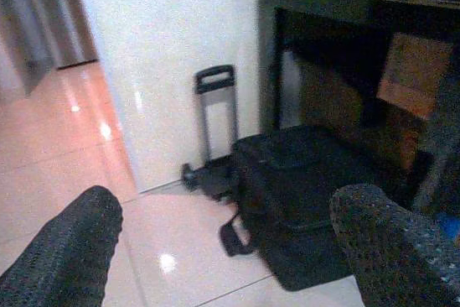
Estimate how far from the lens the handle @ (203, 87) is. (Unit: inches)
~45.2 inches
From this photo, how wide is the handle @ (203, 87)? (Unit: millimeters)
~75 millimeters
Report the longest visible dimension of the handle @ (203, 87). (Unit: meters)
~0.138 meters
